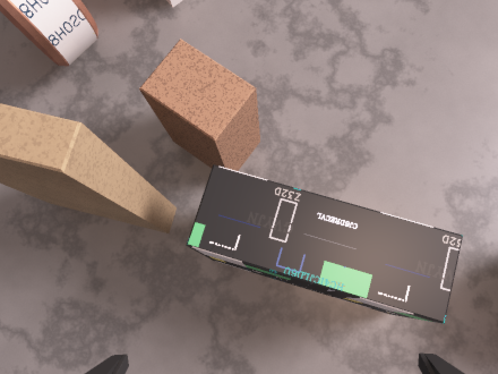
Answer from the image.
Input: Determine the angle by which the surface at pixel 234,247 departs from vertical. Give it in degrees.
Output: 90
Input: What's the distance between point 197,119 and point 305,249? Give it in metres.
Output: 0.08
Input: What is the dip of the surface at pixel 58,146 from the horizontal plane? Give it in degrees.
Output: 0
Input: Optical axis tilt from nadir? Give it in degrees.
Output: 15
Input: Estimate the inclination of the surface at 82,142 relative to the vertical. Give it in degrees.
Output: 0
